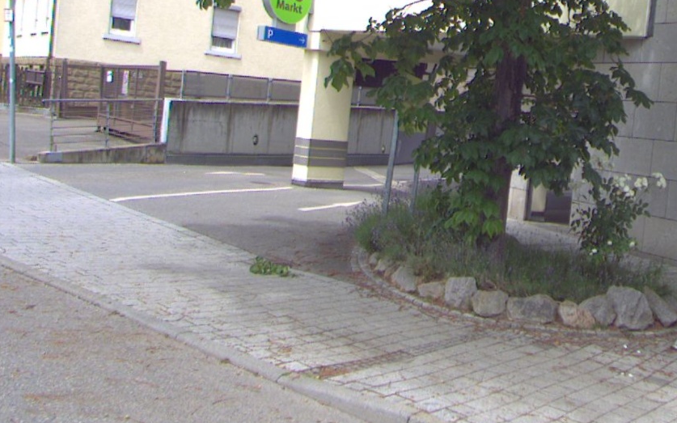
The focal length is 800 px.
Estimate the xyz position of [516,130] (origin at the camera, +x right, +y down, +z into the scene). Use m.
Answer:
(1.56, -0.68, 6.87)

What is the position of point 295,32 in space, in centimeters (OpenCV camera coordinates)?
(-78, -323, 1508)

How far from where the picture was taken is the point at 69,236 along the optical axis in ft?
29.2

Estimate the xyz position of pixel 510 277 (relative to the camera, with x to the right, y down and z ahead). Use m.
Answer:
(1.64, 0.60, 7.50)

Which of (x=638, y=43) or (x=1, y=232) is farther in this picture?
(x=638, y=43)

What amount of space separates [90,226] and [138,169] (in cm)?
590

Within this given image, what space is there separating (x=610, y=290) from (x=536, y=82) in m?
2.05

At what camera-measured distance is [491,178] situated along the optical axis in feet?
23.4

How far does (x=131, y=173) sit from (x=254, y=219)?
4.41m

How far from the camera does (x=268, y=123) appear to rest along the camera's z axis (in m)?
19.8

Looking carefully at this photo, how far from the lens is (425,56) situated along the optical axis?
6784 millimetres

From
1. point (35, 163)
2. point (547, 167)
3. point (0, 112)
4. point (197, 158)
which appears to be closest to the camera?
point (547, 167)

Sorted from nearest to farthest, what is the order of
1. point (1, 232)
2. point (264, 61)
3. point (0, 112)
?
point (1, 232) < point (0, 112) < point (264, 61)

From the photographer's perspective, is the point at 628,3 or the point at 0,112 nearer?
the point at 628,3

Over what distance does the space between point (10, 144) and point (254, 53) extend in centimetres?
1303

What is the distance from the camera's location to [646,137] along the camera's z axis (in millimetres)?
10442

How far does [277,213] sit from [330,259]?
2.93 m

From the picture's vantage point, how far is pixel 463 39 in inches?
271

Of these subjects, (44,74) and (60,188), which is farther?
(44,74)

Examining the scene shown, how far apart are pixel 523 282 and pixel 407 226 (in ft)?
5.67

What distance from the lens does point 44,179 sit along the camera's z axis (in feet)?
41.1

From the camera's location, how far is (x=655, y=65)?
10331 mm

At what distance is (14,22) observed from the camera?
1309 inches
